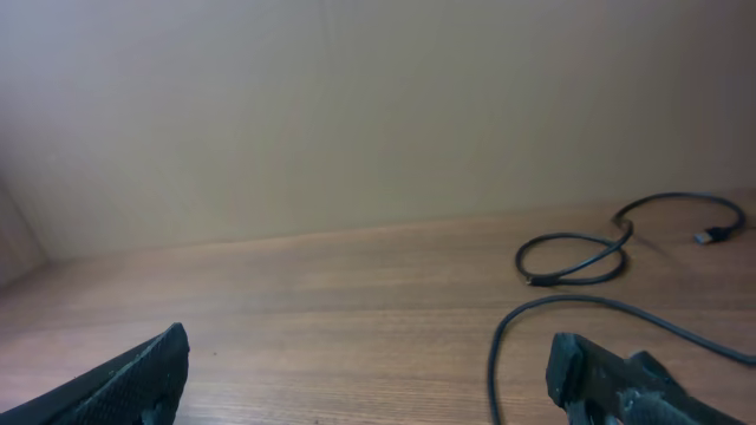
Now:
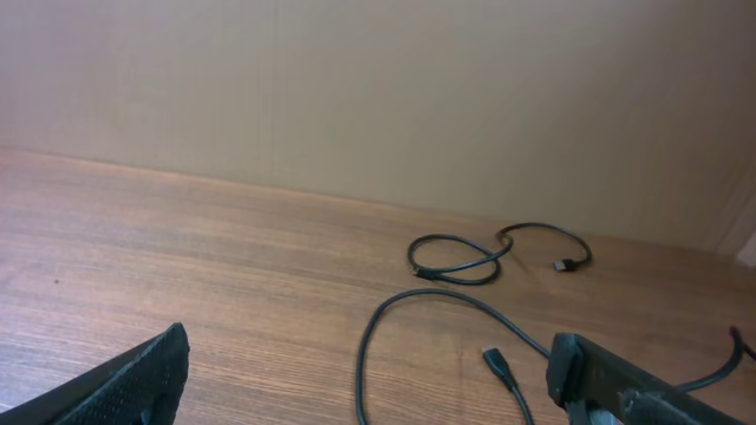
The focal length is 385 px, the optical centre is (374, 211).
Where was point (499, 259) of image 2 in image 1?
[622, 247]
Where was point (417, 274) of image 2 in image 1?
[531, 283]
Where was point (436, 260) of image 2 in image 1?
[550, 264]
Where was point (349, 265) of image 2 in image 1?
[457, 288]
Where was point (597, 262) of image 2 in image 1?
[751, 223]
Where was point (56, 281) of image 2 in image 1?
[213, 354]
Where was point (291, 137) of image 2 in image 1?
[373, 177]
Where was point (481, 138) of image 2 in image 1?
[565, 123]
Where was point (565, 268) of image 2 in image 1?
[712, 239]
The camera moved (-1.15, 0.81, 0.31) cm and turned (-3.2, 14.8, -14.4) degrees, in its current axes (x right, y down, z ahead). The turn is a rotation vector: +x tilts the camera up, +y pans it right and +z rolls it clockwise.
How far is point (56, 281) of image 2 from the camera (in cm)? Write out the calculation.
In image 1: (213, 354)
Lens distortion: small
With the camera's turn undone = (213, 354) rotated by (3.2, -14.8, 14.4) degrees = (49, 288)
Parallax in x = 49 - 56 = -7 px, too small to triangulate
Estimated depth ≈ 37.7 cm
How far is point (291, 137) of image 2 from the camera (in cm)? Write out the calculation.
In image 1: (373, 177)
Lens distortion: small
With the camera's turn undone = (373, 177) rotated by (3.2, -14.8, 14.4) degrees = (284, 142)
Parallax in x = 284 - 291 = -7 px, too small to triangulate
Estimated depth ≈ 61.3 cm
